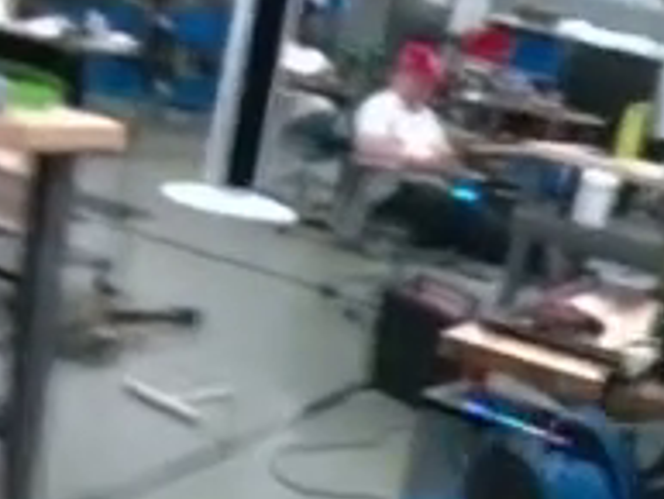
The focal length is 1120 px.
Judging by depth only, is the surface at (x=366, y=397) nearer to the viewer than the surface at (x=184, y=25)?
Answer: Yep
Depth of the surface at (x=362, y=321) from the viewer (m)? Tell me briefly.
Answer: Depth: 5.14 m.
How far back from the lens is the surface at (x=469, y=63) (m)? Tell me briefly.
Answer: Somewhere near 5.49 m.
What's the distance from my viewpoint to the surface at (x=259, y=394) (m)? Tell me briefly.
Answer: Approximately 4.00 m.
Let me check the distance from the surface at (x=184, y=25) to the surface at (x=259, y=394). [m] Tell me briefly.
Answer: Estimated: 1.83 m.
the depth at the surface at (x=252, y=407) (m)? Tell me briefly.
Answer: Somewhere near 3.84 m.
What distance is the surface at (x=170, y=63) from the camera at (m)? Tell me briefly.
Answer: I'd say 5.14 m.
